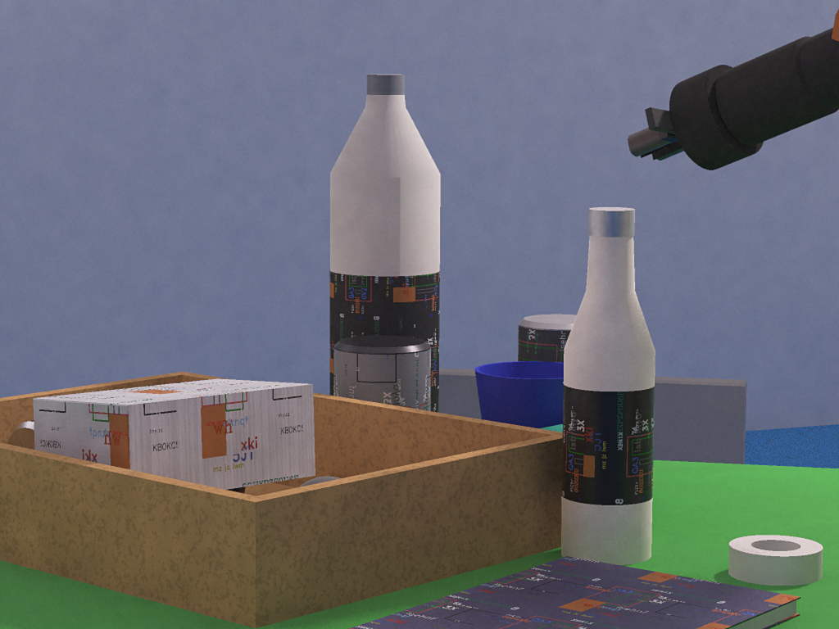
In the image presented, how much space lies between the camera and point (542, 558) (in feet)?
4.847

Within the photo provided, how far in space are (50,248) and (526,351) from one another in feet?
10.896

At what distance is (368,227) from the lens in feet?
5.711

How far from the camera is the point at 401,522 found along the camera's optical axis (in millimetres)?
1386

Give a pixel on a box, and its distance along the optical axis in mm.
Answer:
(188, 430), 1447 mm

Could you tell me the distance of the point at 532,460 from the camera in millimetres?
1478

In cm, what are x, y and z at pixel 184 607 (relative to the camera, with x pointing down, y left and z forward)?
(17.6, 14.1, 134.2)

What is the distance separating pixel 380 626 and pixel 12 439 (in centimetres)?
43.6

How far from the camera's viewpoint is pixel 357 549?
1.359m

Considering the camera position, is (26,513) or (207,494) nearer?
(207,494)

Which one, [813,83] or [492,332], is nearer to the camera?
[813,83]

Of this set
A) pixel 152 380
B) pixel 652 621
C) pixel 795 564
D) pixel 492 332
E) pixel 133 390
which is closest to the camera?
pixel 652 621

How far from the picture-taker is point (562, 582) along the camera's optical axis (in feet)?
4.481

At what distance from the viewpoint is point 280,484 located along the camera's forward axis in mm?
1696

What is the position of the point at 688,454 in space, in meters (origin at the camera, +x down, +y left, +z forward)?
(0.221, -0.426, 3.536)

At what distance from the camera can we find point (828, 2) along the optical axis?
562.6cm

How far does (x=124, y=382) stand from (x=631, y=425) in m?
0.455

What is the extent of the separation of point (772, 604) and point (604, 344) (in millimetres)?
217
